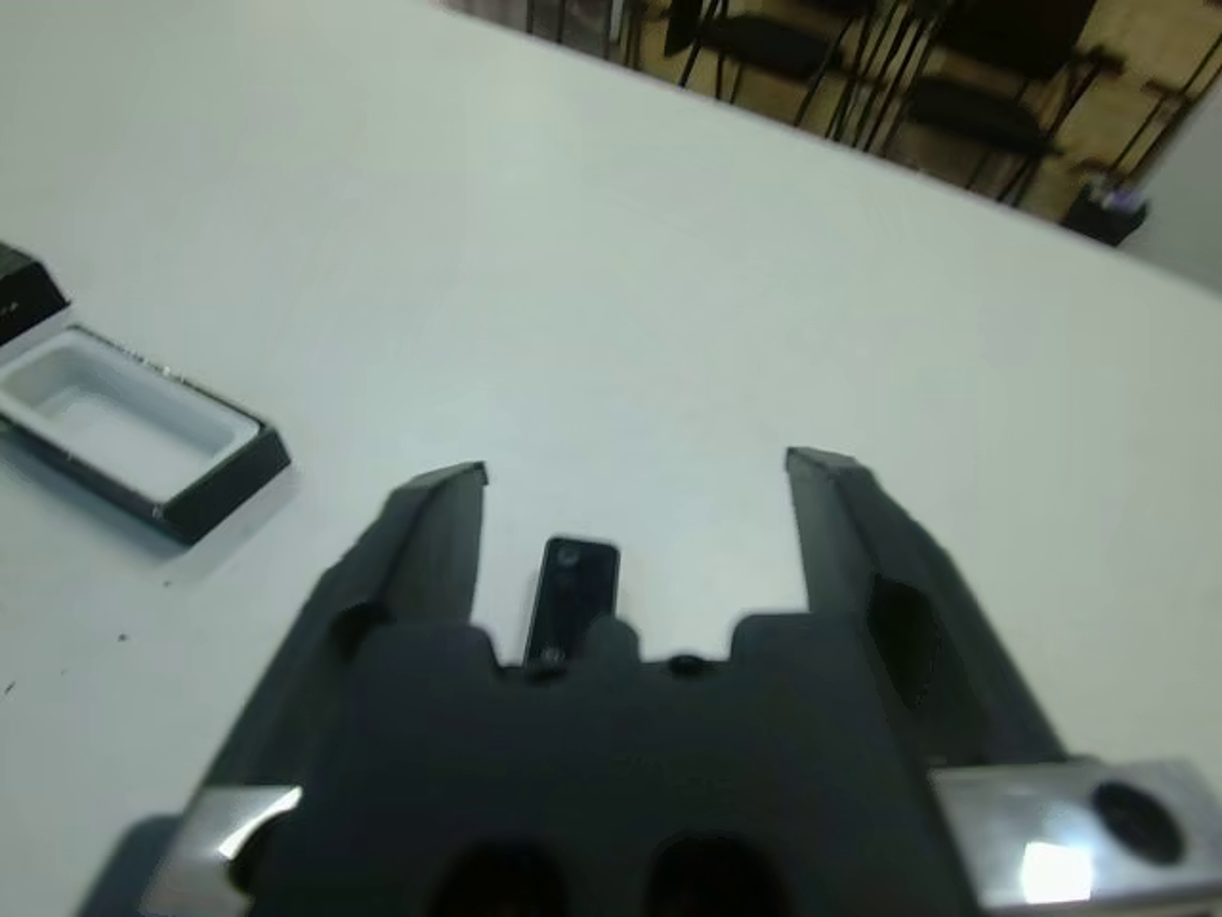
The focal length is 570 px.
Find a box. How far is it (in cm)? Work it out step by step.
Location: (149, 440)
Edges: (62, 470), (141, 358)
Size in the image = √((141 − 62)² + (470 − 358)²) = 137 px
Physical size ≈ 5.0 cm
Distance = focal length × physical size ÷ size in the image = 570 × 5.0 ÷ 137 = 20.8 cm
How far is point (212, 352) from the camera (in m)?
0.26
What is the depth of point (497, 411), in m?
0.26
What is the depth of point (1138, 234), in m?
2.12
